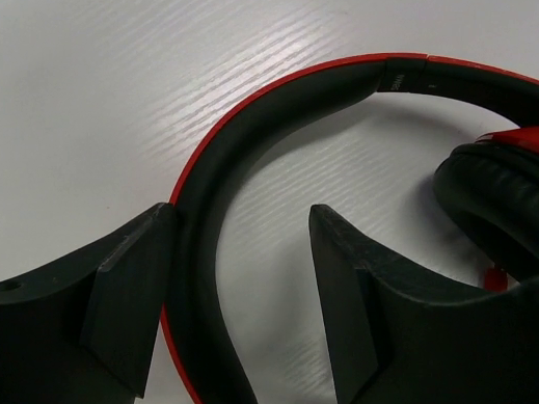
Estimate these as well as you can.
The straight-line distance between the gripper tips and the headphones is nine centimetres.
